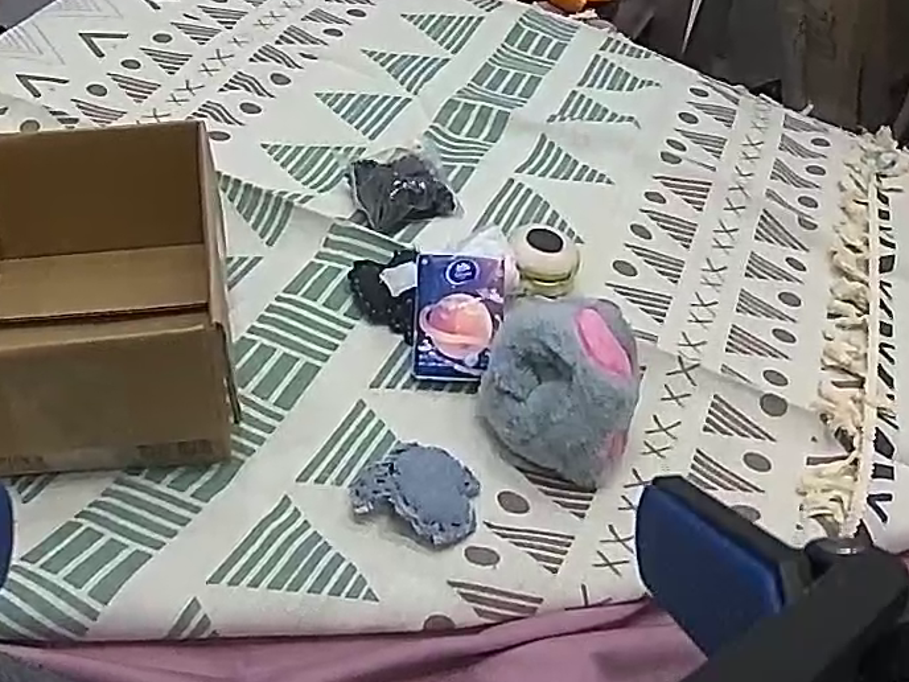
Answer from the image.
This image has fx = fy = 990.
**Which would a vertical shutter slit moving right-to-left across the frame expose last, the grey paw plush at <560, 389> or the small blue plush at <415, 494>?**
the small blue plush

**Scanning upward from the bottom edge of the image, which of the round cream toy or the grey paw plush at <560, 389> do you hit last?**
the round cream toy

**Pushing a blind up over this picture from the bottom, which disappears first: the small blue plush at <415, 494> or the grey paw plush at <560, 389>?**
the small blue plush

